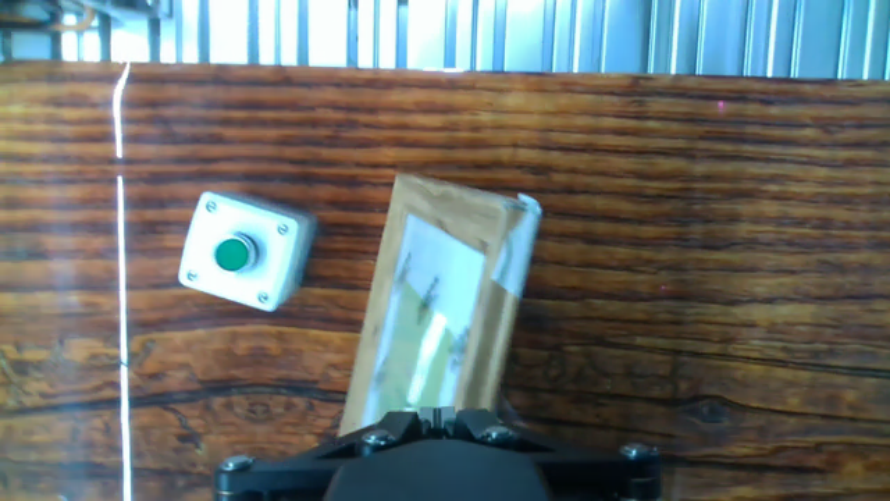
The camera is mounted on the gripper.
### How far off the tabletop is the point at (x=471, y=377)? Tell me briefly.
Relative to the tabletop, the height of the point at (x=471, y=377) is 249 mm.

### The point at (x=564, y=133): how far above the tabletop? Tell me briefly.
The point at (x=564, y=133) is 0 mm above the tabletop.

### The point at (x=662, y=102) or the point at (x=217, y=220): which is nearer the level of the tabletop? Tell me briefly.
Of the point at (x=662, y=102) and the point at (x=217, y=220), the point at (x=662, y=102) is lower.

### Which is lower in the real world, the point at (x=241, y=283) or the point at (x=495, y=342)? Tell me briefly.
The one that's lower is the point at (x=241, y=283).

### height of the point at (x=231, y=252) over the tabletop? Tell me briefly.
The point at (x=231, y=252) is 85 mm above the tabletop.

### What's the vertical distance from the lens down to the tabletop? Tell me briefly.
The camera is 519 mm above the tabletop.

